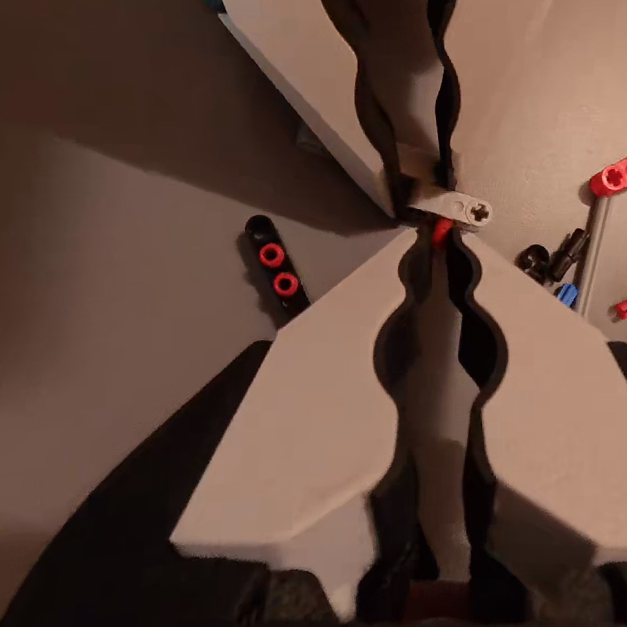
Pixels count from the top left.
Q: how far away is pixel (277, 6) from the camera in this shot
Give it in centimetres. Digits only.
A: 10.6
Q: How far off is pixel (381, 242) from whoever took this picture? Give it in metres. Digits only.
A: 0.153
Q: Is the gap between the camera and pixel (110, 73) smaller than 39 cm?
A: Yep
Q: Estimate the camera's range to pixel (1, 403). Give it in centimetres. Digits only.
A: 16.1
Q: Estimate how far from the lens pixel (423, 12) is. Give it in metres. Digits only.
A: 0.154
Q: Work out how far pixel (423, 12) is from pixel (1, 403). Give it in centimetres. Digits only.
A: 15.2
